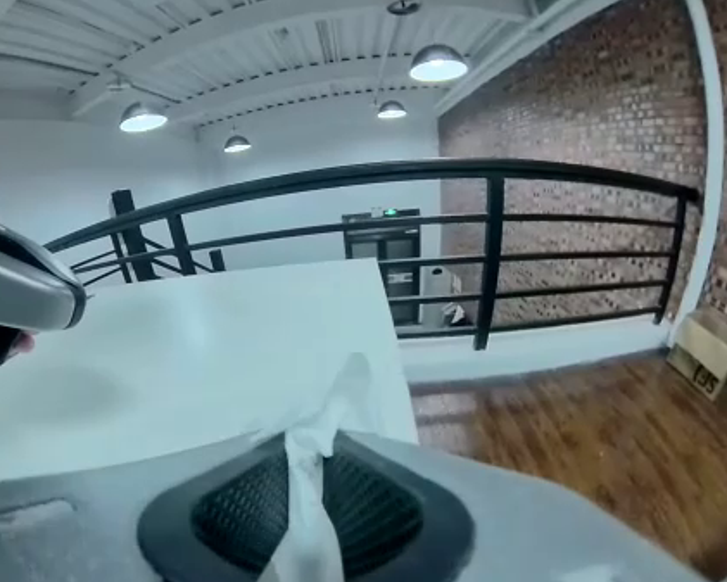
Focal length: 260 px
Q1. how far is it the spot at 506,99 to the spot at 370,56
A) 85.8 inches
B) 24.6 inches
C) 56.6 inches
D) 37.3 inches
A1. A

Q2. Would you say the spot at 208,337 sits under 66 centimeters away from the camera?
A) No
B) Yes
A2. B

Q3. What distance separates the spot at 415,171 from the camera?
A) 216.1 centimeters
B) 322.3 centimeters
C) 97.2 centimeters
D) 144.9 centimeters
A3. C

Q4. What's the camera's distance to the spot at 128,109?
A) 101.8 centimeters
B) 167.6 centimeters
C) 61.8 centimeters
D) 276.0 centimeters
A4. B

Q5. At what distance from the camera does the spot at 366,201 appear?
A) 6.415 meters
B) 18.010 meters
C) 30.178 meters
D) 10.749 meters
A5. A

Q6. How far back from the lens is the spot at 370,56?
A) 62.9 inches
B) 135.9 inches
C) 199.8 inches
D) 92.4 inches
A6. B

